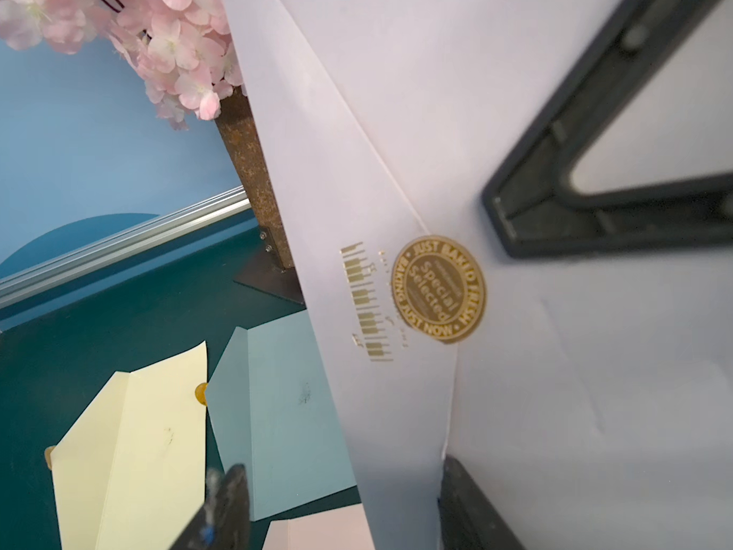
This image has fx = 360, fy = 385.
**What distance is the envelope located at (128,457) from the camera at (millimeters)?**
392

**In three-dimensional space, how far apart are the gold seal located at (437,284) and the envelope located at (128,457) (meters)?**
0.44

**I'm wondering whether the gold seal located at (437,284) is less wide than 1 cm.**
No.

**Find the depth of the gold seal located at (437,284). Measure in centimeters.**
8

